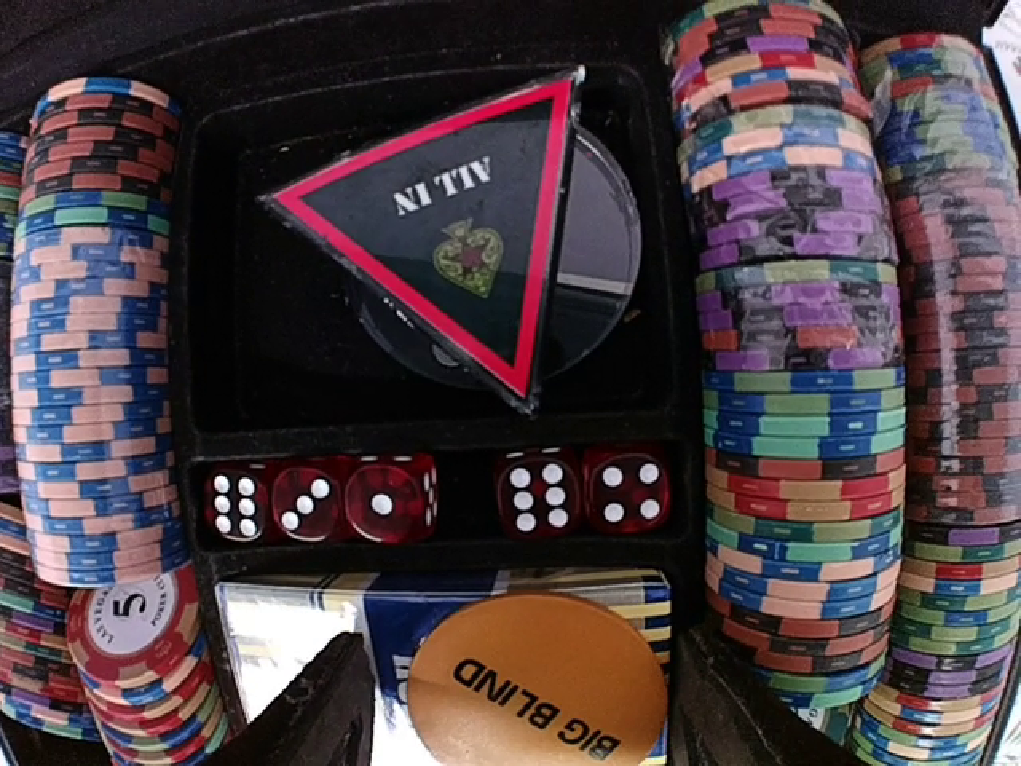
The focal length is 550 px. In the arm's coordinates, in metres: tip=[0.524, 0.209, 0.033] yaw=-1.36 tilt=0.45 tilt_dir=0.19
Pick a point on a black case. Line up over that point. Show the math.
Black case: at (284, 86)
Where the gripper would land: (520, 658)
Gap right in the picture ≈ -0.045 m
Gap up in the picture ≈ 0.113 m
Picture right, in the arm's axes = (cos(yaw), sin(yaw)) = (cos(-1.36), sin(-1.36)) = (0.209, -0.978)
Picture up, in the arm's axes = (-sin(yaw), cos(yaw)) = (0.978, 0.209)
Move = gap right × picture right + gap up × picture up = -0.045 × (0.209, -0.978) + 0.113 × (0.978, 0.209) = (0.101, 0.068) m
Goal = tip + move = (0.524, 0.209) + (0.101, 0.068) = (0.625, 0.277) m
Length of the move = √(0.101² + 0.068²) = 0.122 m
Lined up before the move (within 0.02 m)? 0.122 ≥ 0.02, so no
